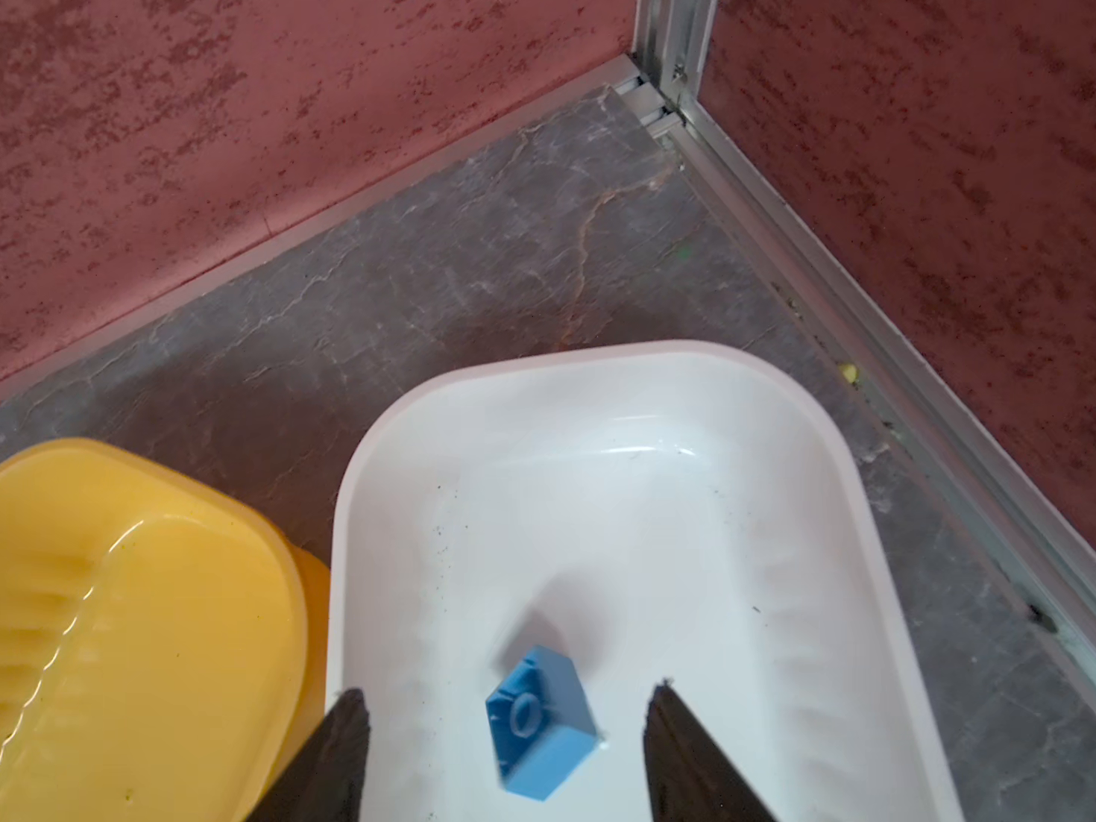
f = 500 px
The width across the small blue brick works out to 3.5 cm.
